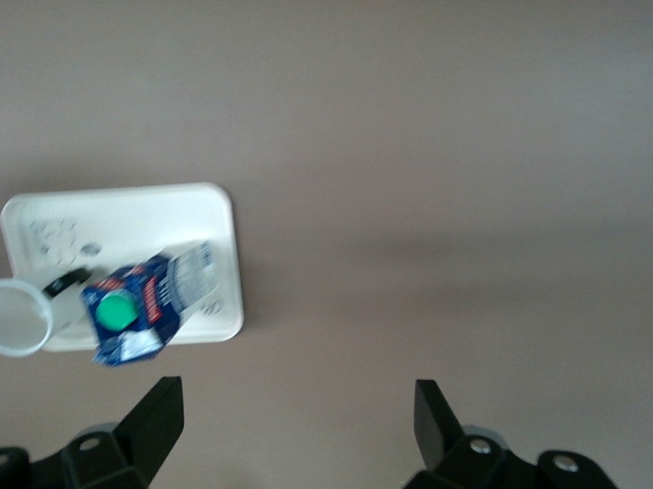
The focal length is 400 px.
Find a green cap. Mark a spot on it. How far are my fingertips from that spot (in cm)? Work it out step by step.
Where the fingertips would meet: pixel (303, 389), depth ≈ 16.4 cm
Green cap: pixel (116, 311), depth ≈ 36.8 cm
Forward = object depth − fingertip depth = 36.8 − 16.4 = 20.4 cm
Right of the fingertips ≈ -18.8 cm
Down from the fingertips ≈ 0.2 cm
Distance = √(forward² + right² + down²) = √(20.4² + (-18.8)² + 0.2²) = 27.7 cm
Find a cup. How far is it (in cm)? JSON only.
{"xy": [51, 308], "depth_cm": 46.2}
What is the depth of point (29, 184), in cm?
52.8
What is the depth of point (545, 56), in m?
0.486
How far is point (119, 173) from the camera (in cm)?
52.3
